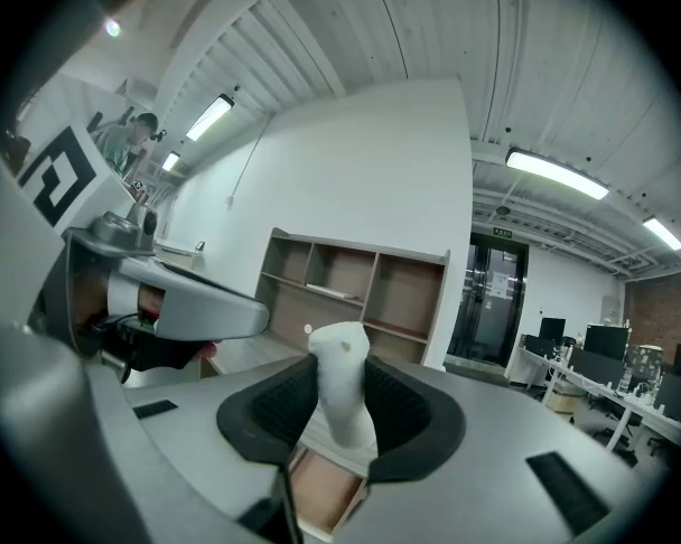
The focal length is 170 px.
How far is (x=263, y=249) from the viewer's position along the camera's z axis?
3.619ft

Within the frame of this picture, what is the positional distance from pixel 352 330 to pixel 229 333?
7.8 centimetres

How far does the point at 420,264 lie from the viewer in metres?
0.629

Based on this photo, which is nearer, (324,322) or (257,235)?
(324,322)

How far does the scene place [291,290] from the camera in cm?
93.8

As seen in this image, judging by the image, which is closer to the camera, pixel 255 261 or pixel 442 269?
pixel 442 269

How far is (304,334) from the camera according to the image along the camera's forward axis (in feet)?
2.838

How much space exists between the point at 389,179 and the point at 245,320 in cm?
92.4

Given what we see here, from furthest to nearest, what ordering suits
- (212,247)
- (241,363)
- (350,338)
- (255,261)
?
(212,247) > (255,261) > (241,363) > (350,338)

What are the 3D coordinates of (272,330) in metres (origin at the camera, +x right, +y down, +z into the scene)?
(-0.411, 0.357, 0.958)

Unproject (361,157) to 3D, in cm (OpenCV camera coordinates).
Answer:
(12.3, -68.7, 89.6)

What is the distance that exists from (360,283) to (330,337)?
0.691m

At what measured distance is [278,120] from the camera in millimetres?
1448

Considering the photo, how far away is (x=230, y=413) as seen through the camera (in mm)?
40

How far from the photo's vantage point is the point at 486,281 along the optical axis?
270.7 centimetres

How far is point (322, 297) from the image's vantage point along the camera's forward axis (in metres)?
0.852

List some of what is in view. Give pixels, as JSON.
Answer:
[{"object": "open wooden drawer", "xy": [315, 495]}]

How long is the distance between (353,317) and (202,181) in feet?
10.208
